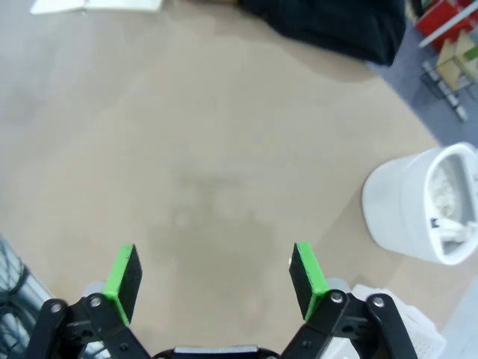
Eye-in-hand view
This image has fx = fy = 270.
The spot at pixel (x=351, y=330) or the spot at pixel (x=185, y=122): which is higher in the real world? The spot at pixel (x=351, y=330).
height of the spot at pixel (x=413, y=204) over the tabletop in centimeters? 11.7 cm.
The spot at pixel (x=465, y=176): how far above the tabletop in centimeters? 11.8 cm.
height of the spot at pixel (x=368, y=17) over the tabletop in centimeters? 7.8 cm.
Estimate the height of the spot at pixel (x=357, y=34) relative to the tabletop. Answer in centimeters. 5.8 cm.
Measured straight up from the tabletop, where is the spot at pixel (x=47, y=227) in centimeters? 0.0 cm.
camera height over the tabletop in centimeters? 34.9 cm.
